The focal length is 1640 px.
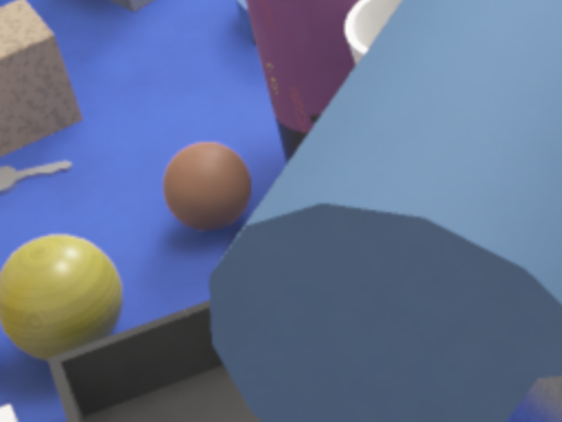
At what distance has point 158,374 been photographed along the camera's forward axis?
2.331 ft

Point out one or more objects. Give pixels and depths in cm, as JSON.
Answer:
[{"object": "key", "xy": [9, 178], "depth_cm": 86.0}]

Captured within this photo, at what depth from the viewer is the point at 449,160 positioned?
1.123 feet

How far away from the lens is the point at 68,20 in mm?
979

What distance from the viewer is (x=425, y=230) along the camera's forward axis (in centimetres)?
33.2
